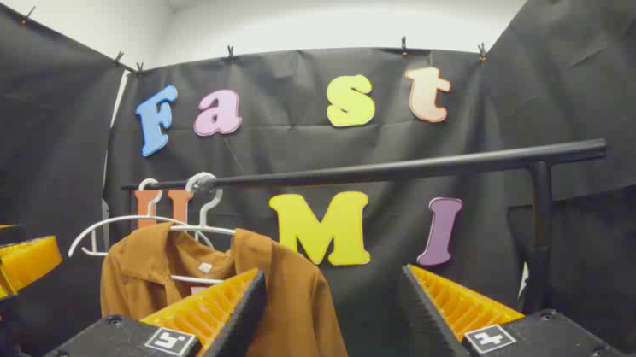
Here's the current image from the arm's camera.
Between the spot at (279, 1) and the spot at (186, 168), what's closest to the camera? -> The spot at (186, 168).
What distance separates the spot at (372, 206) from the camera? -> 931 mm.
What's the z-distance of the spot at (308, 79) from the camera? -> 1027 mm.
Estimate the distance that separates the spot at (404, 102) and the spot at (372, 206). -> 482 mm.
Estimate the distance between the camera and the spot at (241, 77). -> 1030 mm.
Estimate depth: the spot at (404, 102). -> 1003 mm.
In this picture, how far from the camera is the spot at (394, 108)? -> 998 mm.
